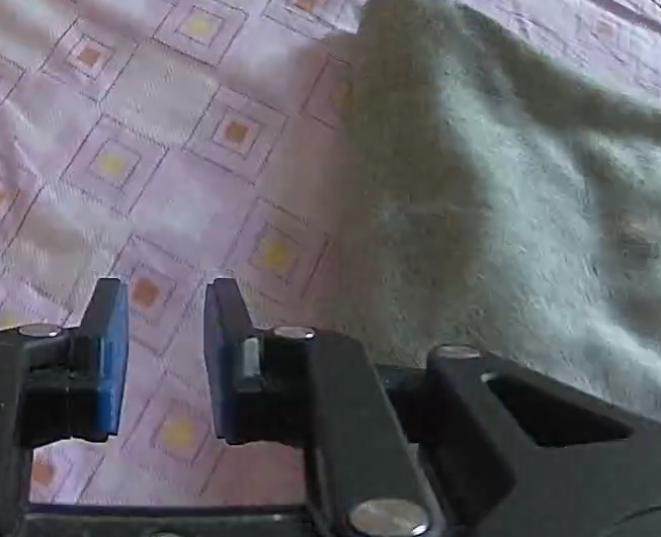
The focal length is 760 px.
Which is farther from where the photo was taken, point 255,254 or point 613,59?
point 613,59

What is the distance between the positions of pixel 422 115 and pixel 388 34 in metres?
0.047

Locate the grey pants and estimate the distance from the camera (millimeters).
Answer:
[598,231], 311 millimeters

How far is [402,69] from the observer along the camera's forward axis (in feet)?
1.066

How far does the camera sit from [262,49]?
35.1 cm

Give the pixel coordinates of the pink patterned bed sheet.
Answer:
[62,28]

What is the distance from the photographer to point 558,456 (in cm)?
7.7

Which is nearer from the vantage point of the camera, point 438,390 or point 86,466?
point 438,390

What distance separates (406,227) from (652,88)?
0.629ft

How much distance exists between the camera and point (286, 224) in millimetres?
323

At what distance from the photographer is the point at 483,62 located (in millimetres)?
326

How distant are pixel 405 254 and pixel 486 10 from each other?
0.170 meters

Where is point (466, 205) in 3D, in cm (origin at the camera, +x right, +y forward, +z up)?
(5.4, 29.6, 2.3)

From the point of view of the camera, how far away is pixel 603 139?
33.0 centimetres

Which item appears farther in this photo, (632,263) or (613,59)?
(613,59)

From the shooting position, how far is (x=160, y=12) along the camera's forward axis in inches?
13.73

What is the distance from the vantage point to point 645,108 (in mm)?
339

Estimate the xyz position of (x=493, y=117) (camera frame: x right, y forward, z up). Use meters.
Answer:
(0.072, 0.321, 0.063)

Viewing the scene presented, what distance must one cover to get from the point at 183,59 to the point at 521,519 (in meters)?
0.313
